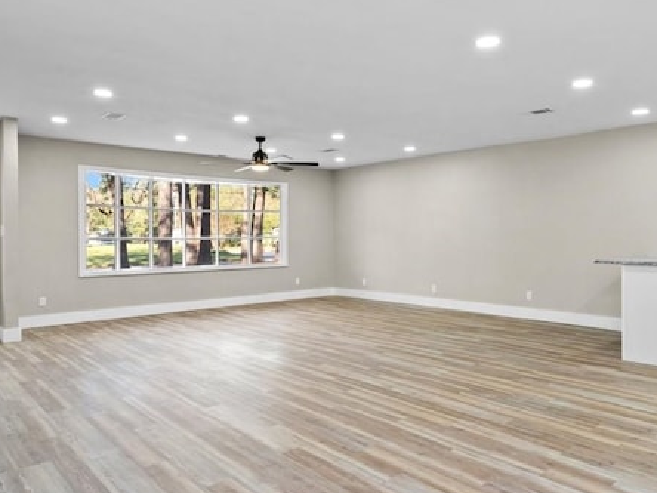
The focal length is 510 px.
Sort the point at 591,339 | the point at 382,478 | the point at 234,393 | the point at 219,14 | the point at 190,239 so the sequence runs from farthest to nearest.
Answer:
the point at 190,239 > the point at 591,339 > the point at 234,393 > the point at 219,14 > the point at 382,478

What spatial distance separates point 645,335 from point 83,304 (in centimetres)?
735

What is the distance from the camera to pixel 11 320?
6295 mm

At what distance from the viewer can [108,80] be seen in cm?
468

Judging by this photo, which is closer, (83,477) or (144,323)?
(83,477)

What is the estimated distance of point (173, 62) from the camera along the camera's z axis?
4211 mm

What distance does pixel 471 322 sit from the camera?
7412 millimetres

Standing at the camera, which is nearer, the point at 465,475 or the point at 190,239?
the point at 465,475

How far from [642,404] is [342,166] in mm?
7519

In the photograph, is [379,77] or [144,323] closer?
[379,77]

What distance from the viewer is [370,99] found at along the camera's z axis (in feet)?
17.5

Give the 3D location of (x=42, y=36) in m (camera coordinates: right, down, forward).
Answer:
(-2.02, -1.48, 3.65)

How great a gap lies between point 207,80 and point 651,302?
15.5 feet

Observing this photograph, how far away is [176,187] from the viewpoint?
8.95 m

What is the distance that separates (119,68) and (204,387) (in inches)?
109

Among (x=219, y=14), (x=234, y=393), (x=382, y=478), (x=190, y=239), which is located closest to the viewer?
(x=382, y=478)

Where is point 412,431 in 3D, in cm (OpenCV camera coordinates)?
(54, 119, 324)

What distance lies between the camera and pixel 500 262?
26.3 feet

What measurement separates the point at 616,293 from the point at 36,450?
6.70 m

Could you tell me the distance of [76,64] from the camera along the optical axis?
424 cm

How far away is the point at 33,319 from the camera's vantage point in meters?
7.24

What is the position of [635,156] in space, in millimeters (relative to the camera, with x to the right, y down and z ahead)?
(3994, -1172, 6544)

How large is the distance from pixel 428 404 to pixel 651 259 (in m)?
3.05
